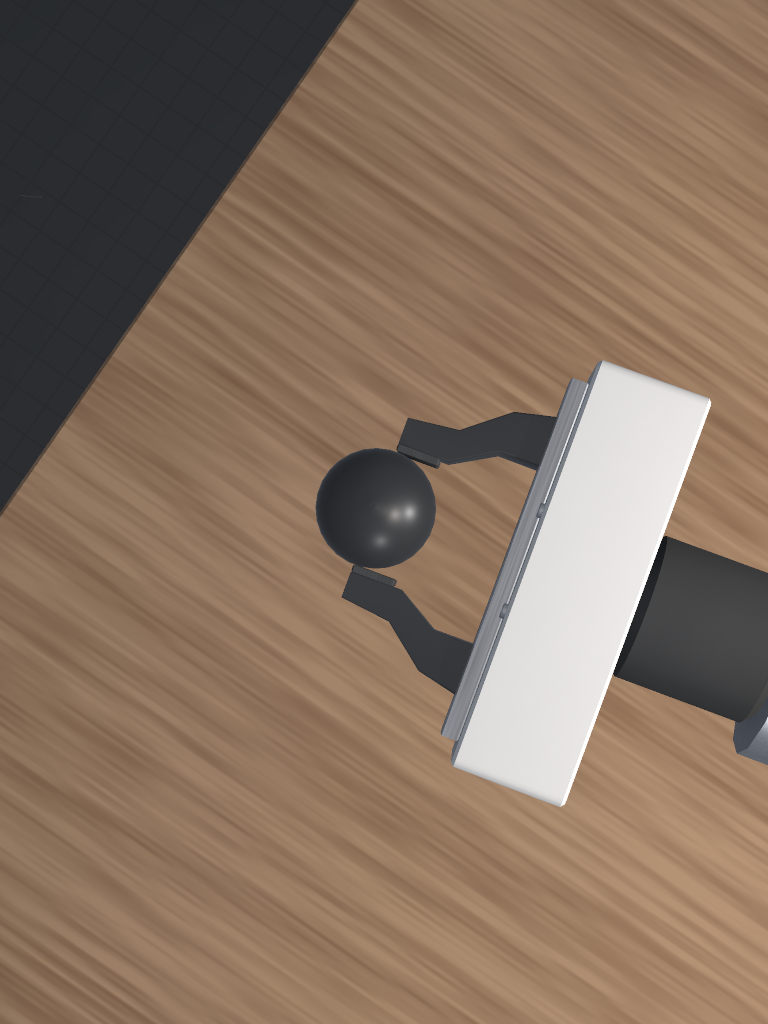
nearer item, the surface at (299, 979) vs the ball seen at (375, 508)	the ball seen at (375, 508)
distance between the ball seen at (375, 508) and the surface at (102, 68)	46.2 in
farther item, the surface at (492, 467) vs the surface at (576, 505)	the surface at (492, 467)
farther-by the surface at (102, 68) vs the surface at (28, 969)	29.9 in
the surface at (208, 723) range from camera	32.6 in
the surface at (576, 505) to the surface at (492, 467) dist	12.6 in
